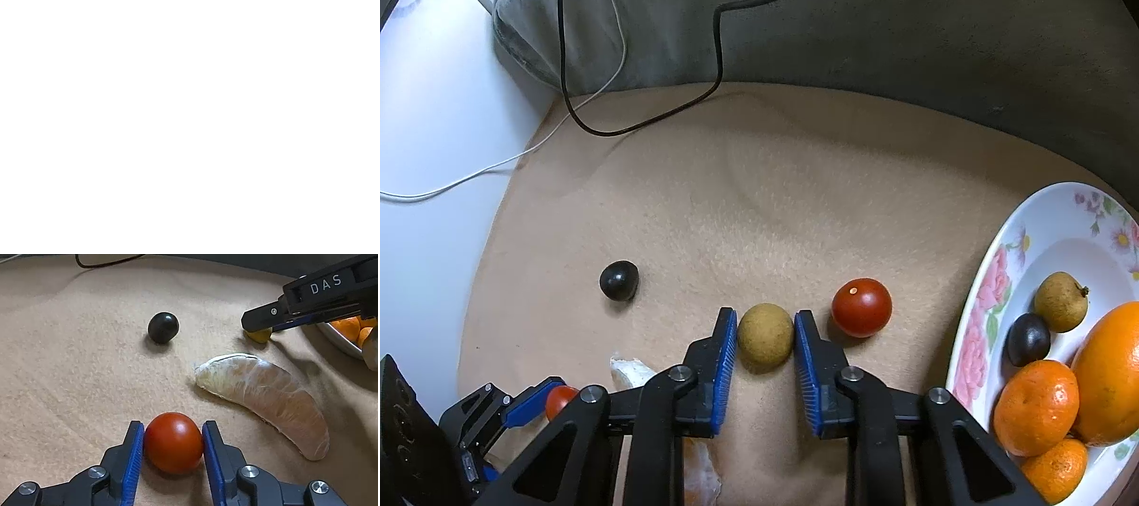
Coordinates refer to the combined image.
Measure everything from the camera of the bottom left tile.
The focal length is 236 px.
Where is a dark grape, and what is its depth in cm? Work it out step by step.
Pixel: (163, 327)
Edges: (151, 339), (174, 316)
Size in pixels = √((174 − 151)² + (339 − 316)²) = 33 px
Physical size ≈ 2.5 cm
Depth = focal length × physical size / size in pixels = 236 × 2.5 / 33 = 17.9 cm
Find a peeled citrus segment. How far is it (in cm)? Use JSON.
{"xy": [270, 394], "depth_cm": 14.7}
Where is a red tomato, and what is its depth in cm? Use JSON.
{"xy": [174, 442], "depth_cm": 10.6}
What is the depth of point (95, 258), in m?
0.260
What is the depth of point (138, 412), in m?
0.138
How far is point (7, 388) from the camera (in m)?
0.128
